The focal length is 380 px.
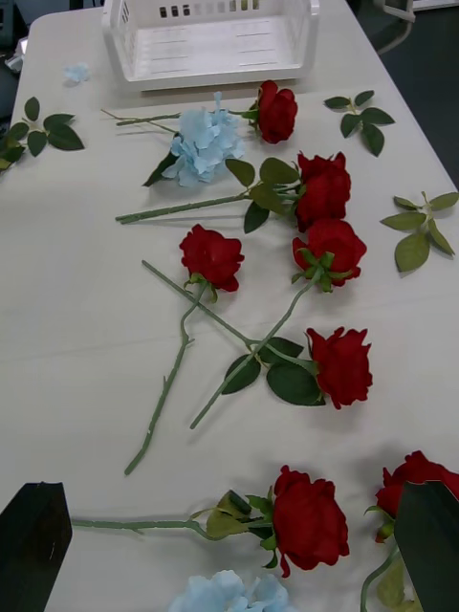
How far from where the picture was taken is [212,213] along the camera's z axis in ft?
1.88

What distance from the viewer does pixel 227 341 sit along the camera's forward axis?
0.47 meters

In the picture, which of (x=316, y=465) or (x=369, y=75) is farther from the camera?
(x=369, y=75)

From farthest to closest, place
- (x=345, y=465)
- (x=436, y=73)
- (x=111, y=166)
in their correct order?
(x=436, y=73) → (x=111, y=166) → (x=345, y=465)

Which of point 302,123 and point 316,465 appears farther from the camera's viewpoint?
point 302,123

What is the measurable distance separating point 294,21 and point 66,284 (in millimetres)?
665

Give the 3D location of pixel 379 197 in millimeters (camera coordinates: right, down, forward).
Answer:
(236, -168, 573)

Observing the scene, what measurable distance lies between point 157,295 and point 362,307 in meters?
0.27

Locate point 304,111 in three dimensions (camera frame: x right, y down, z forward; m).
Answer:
(0.145, -0.355, 0.676)

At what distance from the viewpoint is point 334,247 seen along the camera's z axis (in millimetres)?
452

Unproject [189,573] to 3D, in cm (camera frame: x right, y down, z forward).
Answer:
(-3.4, 25.8, 36.1)

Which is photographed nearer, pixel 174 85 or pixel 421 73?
pixel 174 85

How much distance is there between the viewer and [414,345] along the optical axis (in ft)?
1.50

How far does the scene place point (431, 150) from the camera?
2.019 feet

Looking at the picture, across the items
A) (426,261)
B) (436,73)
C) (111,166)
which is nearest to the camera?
(426,261)

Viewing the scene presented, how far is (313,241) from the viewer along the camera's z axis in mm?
467

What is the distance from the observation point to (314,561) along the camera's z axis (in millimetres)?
315

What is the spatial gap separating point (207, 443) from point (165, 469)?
0.174 feet

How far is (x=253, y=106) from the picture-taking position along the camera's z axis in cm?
63.7

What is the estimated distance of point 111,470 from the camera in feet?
1.34

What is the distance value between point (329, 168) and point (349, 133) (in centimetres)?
20.6

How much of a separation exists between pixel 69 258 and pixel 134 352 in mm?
187

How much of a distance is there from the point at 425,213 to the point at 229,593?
20.88 inches
